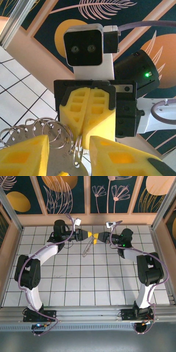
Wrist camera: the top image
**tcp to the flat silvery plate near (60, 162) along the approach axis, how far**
0.006 meters

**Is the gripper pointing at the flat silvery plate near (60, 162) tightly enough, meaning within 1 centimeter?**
nope

